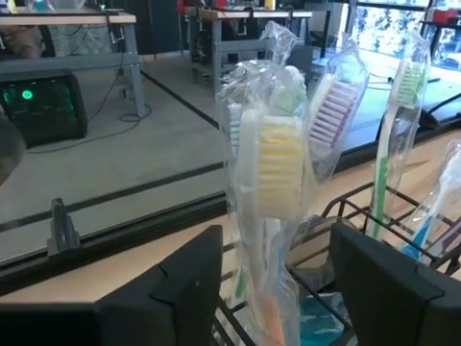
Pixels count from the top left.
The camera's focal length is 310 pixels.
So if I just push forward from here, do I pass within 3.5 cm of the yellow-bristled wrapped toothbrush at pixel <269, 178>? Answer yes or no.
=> yes
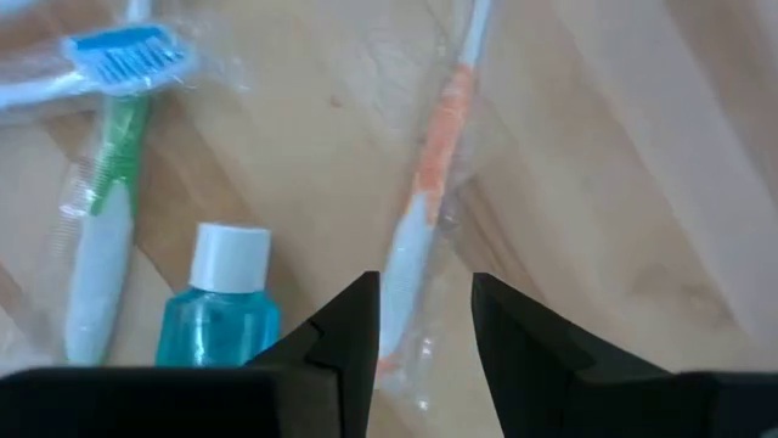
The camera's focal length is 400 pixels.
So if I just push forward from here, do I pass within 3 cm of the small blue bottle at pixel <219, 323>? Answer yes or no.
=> no
